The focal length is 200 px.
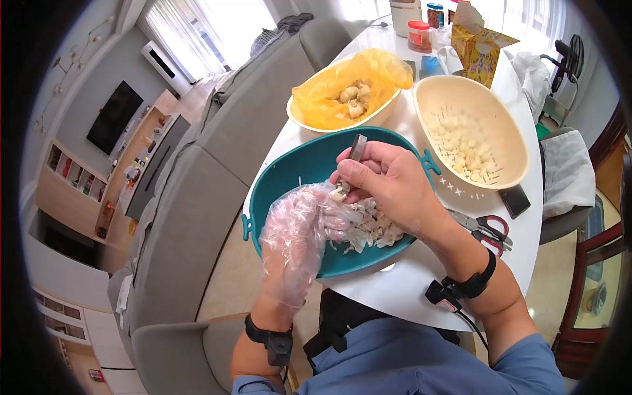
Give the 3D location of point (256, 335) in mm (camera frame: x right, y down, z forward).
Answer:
(-103, 195, 233)

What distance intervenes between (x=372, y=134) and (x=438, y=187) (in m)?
0.184

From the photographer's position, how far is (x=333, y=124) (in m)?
0.411

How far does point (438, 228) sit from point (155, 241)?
121.0 cm

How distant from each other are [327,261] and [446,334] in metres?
0.392

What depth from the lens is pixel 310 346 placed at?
1.541ft

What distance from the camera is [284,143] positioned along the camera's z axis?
55.3 centimetres

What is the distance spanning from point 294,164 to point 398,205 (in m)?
0.237

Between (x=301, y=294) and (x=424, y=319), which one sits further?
(x=424, y=319)

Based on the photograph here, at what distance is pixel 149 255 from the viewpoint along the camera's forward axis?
754mm

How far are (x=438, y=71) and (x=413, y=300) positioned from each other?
0.599 m

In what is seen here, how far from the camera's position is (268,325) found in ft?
0.774

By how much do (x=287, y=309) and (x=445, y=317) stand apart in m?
0.292

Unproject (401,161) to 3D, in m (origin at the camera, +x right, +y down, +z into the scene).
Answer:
(0.080, -0.042, 0.209)

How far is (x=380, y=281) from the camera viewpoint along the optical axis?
0.359 metres

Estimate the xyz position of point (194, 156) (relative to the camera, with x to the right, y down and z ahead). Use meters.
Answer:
(-0.746, -0.247, 0.937)

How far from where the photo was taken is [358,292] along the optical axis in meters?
0.357

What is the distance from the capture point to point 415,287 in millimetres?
335

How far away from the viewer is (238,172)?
1158mm
